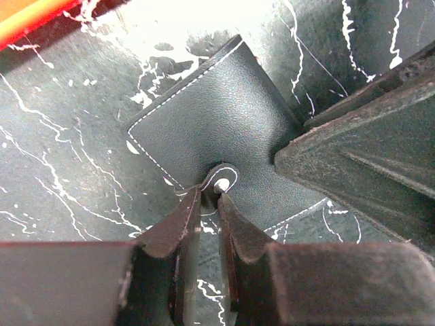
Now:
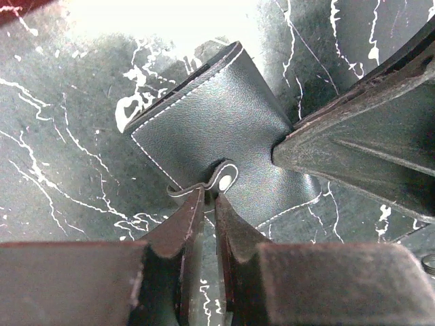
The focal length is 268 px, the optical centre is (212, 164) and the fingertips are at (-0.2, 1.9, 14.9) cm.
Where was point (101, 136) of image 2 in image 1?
[113, 155]
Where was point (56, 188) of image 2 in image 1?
[76, 202]
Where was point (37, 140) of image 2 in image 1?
[57, 159]
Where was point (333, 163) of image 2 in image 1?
[340, 180]
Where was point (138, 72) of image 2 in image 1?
[144, 95]
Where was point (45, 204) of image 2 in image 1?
[67, 216]
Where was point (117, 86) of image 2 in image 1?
[126, 109]
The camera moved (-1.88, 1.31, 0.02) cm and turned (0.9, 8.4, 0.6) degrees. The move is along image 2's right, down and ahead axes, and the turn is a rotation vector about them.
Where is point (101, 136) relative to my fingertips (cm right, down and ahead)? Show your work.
Match in image 1: (113, 155)
Lens distortion: small
Corrected for the turn = (113, 155) rotated by (-0.9, -8.4, -0.6) degrees = (65, 160)
Shift in x = 65 - 101 = -36 px
Pixels from centre = 65 - 212 = -147 px
Depth = (focal length * move right - pixels from centre * move ahead) / shift = (268 * (-1.88) - (-147) * 0.02) / (-36) = (-503.84 - (-2.94)) / (-36) = -500.9 / (-36) = 13.9 cm
Right of the camera = (x - centre x) * depth / focal length = (101 - 212) * 13.9 / 268 = -5.8 cm
Down from the camera = (y - centre y) * depth / focal length = (136 - 164) * 13.9 / 268 = -1.5 cm
From the fingertips = (right, down, depth) - fingertips = (-5.8, -1.5, 13.9) - (-0.2, 1.9, 14.9) = (-5.6, -3.4, -1.0) cm
Would the fingertips close on that exact spot? no
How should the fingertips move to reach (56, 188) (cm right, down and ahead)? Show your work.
Match in image 1: (76, 202)
Lens distortion: small
Corrected for the turn = (76, 202) rotated by (-0.9, -8.4, -0.6) degrees = (22, 212)
Shift in x = 22 - 56 = -34 px
Pixels from centre = 22 - 212 = -190 px
Depth = (focal length * move right - pixels from centre * move ahead) / shift = (268 * (-1.88) - (-190) * 0.02) / (-34) = (-503.84 - (-3.8)) / (-34) = -500.04 / (-34) = 14.7 cm
Right of the camera = (x - centre x) * depth / focal length = (56 - 212) * 14.7 / 268 = -8.6 cm
Down from the camera = (y - centre y) * depth / focal length = (188 - 164) * 14.7 / 268 = 1.3 cm
From the fingertips = (right, down, depth) - fingertips = (-8.6, 1.3, 14.7) - (-0.2, 1.9, 14.9) = (-8.4, -0.6, -0.2) cm
Would the fingertips close on that exact spot? no
